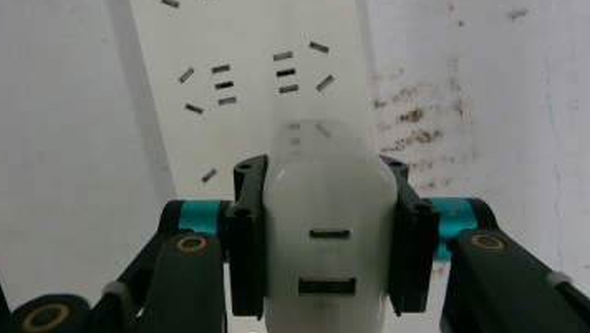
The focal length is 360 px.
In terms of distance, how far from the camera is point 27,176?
186 mm

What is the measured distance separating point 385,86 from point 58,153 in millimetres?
168

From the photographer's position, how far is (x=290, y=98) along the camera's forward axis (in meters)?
0.14

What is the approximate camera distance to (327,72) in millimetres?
139

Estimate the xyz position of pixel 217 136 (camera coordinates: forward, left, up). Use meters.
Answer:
(0.147, 0.032, 0.012)

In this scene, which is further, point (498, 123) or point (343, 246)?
point (498, 123)

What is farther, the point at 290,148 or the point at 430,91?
the point at 430,91

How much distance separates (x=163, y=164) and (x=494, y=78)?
16.1 centimetres

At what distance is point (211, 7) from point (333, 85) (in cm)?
5.6

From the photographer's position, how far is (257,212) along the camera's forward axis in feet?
0.26

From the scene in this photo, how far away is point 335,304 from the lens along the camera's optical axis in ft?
0.28

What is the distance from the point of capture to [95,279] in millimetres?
195

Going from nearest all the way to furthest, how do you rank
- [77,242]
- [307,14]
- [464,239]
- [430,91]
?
[464,239], [307,14], [430,91], [77,242]

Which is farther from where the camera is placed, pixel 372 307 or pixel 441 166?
pixel 441 166

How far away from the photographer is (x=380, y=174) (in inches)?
3.12

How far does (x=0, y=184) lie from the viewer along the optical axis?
0.19 metres

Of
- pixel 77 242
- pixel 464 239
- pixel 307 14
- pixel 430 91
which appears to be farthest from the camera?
pixel 77 242

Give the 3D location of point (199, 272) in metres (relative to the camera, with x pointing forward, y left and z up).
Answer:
(0.062, 0.016, -0.018)

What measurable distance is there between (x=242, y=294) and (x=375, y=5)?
136 mm

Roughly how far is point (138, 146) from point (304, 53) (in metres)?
0.10

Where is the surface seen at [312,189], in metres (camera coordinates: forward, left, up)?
(0.079, -0.004, -0.005)

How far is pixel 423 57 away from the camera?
163 mm

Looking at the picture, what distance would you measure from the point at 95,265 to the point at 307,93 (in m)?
0.15
